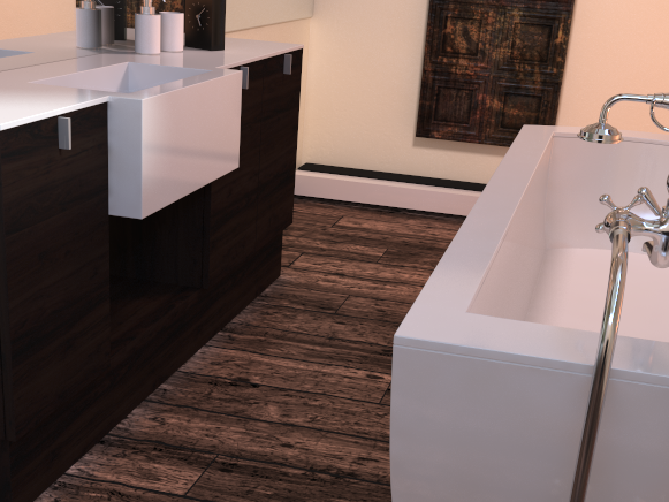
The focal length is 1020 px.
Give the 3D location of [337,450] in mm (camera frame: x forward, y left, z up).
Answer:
(2533, -9, -498)

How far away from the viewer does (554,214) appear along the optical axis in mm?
3358

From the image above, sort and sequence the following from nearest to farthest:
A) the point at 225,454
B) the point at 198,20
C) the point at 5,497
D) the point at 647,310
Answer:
the point at 5,497 → the point at 225,454 → the point at 647,310 → the point at 198,20

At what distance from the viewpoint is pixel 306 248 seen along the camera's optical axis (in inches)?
164

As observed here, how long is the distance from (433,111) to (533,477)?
11.1 ft

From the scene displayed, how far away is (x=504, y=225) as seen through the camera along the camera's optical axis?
2.15m

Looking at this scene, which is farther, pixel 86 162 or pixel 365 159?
pixel 365 159

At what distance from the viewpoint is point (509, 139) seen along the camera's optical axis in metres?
4.77

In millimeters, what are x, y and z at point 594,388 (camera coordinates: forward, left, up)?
(1413, -364, -193)

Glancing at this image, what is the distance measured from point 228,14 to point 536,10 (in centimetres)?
151

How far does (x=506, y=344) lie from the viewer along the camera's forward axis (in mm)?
1492

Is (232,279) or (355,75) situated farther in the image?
(355,75)

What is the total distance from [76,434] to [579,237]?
1.78 m

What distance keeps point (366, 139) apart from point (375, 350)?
2033 mm

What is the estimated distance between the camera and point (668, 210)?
5.26 ft

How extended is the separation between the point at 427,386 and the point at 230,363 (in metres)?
1.54

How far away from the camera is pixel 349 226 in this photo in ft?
14.9

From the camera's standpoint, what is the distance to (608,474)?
1.54 m

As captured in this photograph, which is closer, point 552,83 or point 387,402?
point 387,402

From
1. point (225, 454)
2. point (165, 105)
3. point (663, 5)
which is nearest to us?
point (165, 105)

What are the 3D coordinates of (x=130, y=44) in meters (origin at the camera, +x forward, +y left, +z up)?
(3.10, 0.61, 0.62)

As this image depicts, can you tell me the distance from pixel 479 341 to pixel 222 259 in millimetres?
1683

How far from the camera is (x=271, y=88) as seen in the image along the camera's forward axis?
3.28m
